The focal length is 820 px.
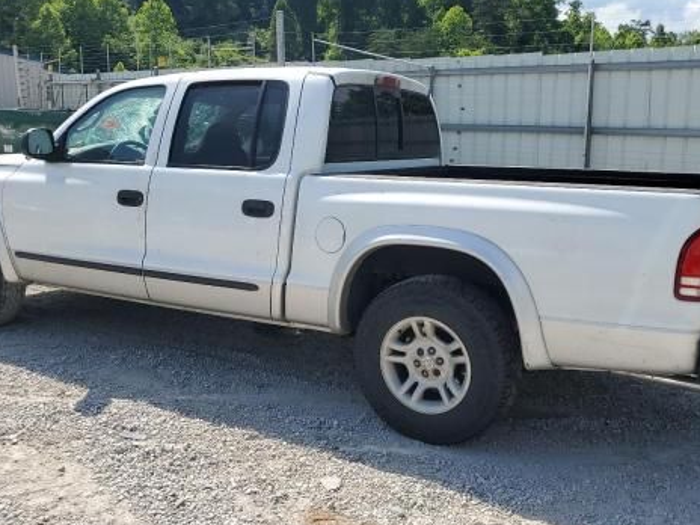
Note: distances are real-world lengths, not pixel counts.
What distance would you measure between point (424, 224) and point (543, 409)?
1414 mm

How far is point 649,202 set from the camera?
3425mm

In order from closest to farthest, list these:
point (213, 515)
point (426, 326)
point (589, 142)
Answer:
point (213, 515)
point (426, 326)
point (589, 142)

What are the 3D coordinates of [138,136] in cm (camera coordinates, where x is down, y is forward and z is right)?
(-78, 511, -132)

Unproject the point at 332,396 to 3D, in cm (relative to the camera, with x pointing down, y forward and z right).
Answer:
(78, 481, -10)

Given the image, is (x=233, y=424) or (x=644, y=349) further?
(x=233, y=424)

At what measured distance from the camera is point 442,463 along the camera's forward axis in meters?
3.88

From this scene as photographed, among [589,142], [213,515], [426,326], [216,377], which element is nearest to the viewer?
[213,515]

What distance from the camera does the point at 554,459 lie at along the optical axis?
3.98 meters

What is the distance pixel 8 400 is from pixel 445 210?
2.67 meters

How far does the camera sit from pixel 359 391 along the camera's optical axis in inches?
193

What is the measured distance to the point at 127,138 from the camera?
17.0 ft

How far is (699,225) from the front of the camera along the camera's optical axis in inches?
132

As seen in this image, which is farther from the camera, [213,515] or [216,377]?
[216,377]

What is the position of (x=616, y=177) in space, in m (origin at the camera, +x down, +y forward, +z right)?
(-0.51, 4.90, 1.59)

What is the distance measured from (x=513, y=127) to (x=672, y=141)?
2.55 metres

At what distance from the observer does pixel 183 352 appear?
554 centimetres

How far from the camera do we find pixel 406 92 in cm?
535

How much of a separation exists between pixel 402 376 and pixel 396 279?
0.58 meters

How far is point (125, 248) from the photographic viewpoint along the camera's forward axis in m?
5.03

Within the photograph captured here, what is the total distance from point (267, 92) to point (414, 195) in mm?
1192

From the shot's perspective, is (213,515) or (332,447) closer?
(213,515)

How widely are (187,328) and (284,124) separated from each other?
7.13 feet
